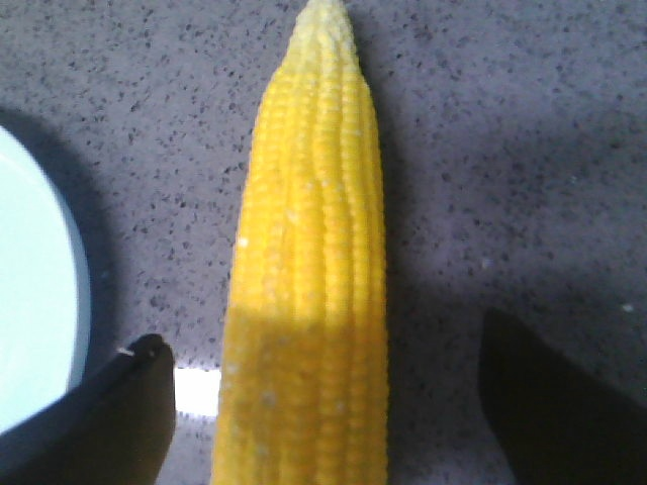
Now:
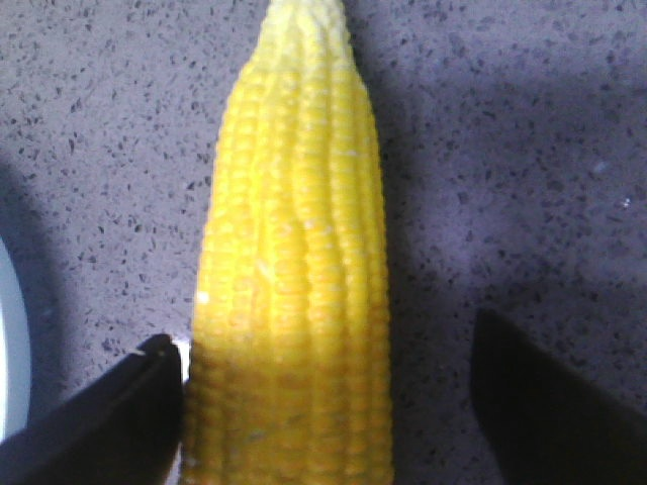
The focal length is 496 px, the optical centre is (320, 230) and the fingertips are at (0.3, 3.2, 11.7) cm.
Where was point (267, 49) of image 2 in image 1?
[294, 56]
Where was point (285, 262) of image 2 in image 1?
[307, 210]
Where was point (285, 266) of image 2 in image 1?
[307, 213]
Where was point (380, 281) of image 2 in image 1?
[379, 235]
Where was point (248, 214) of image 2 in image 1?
[279, 176]
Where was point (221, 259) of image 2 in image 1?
[258, 210]
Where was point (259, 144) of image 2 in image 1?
[288, 125]
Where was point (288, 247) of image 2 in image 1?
[309, 199]
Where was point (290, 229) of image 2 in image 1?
[311, 186]
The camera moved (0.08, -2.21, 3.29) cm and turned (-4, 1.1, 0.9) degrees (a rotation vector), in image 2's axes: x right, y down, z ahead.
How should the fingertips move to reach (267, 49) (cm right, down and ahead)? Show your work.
Match in image 1: (294, 56)
Lens distortion: small
With the camera's turn undone = (294, 56) rotated by (4, -1.1, -0.9) degrees = (280, 16)
Parallax in y = 16 - 49 = -33 px
Pixels from centre = 16 - 230 = -214 px
Depth = (focal length × move down - pixels from centre × move ahead) / parallax = (496 × (-2.21) - (-214) × 3.29) / (-33) = (-1096.16 - (-704.06)) / (-33) = -392.1 / (-33) = 11.9 cm
Right of the camera = (x - centre x) × depth / focal length = (267 - 320) × 11.9 / 496 = -1.3 cm
Down from the camera = (y - centre y) × depth / focal length = (49 - 230) × 11.9 / 496 = -4.3 cm
From the fingertips = (right, down, depth) - fingertips = (-1.3, -4.3, 11.9) - (0.3, 3.2, 11.7) = (-1.6, -7.5, 0.2) cm
Would closing now pinch that exact spot? no
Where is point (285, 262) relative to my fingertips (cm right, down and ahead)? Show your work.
Match in image 1: (307, 210)
Lens distortion: small
With the camera's turn undone = (307, 210) rotated by (4, -1.1, -0.9) degrees = (297, 175)
Parallax in y = 175 - 262 = -87 px
Pixels from centre = 175 - 230 = -55 px
Depth = (focal length × move down - pixels from centre × move ahead) / parallax = (496 × (-2.21) - (-55) × 3.29) / (-87) = (-1096.16 - (-180.95)) / (-87) = -915.21 / (-87) = 10.5 cm
Right of the camera = (x - centre x) × depth / focal length = (285 - 320) × 10.5 / 496 = -0.7 cm
Down from the camera = (y - centre y) × depth / focal length = (262 - 230) × 10.5 / 496 = 0.7 cm
From the fingertips = (right, down, depth) - fingertips = (-0.7, 0.7, 10.5) - (0.3, 3.2, 11.7) = (-1.0, -2.5, -1.2) cm
Would closing now pinch that exact spot? no
